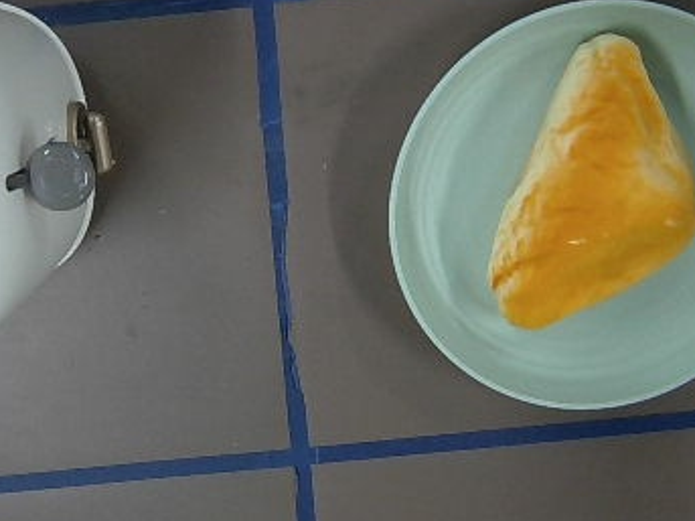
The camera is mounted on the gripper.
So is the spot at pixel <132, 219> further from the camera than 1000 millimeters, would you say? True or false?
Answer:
false
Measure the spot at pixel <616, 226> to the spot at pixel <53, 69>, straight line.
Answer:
approx. 262 millimeters
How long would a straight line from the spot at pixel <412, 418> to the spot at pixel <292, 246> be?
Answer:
approx. 113 millimeters
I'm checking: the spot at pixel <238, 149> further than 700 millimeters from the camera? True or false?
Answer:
false
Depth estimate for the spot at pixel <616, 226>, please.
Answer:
approx. 433 millimeters
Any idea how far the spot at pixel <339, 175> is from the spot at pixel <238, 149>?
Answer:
approx. 52 millimeters
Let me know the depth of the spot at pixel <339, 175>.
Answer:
approx. 467 millimeters
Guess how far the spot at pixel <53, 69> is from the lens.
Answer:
approx. 403 millimeters
